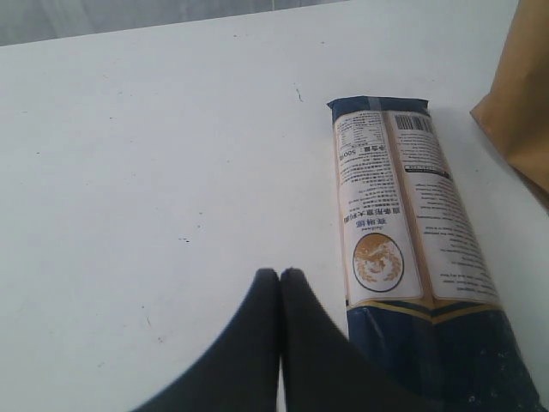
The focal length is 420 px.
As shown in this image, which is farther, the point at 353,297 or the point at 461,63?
the point at 461,63

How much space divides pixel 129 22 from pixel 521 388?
69.3 centimetres

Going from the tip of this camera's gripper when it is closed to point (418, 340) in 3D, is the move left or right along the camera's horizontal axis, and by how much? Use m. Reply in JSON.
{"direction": "right", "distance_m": 0.076}

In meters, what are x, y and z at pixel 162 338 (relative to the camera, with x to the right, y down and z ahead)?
(-0.069, 0.094, 0.264)

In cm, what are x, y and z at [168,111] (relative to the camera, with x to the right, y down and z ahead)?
(-11.6, -8.4, 46.6)

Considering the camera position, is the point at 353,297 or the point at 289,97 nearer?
the point at 353,297

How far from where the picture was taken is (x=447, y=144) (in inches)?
15.16

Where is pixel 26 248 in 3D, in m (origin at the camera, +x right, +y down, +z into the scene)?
(-0.191, 0.047, 0.329)

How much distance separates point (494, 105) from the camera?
324 millimetres

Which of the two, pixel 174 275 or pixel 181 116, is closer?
pixel 174 275

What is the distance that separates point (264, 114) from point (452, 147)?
0.612 feet

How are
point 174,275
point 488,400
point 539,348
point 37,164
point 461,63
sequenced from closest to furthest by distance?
point 488,400
point 539,348
point 174,275
point 37,164
point 461,63

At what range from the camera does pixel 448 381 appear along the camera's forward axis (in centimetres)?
21.5

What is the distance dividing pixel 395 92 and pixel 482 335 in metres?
0.293

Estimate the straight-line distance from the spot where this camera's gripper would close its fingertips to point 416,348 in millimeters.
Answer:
139

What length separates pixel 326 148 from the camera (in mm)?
395

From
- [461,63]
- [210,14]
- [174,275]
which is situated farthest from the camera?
[210,14]

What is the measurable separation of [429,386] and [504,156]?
203 mm

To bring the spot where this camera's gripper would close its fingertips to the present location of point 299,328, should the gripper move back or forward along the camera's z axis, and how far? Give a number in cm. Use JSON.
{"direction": "back", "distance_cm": 3.6}

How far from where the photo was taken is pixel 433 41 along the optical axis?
0.541 meters

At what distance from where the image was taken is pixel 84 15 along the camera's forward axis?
2.176 feet

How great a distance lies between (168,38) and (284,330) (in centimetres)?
60.8

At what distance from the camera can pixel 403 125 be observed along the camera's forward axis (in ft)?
1.189

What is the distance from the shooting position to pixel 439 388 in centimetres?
21.3

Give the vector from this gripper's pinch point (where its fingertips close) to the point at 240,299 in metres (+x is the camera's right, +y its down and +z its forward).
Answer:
(-0.023, 0.043, 0.160)

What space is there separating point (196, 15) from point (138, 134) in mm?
347

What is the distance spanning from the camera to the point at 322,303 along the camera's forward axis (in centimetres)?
27.4
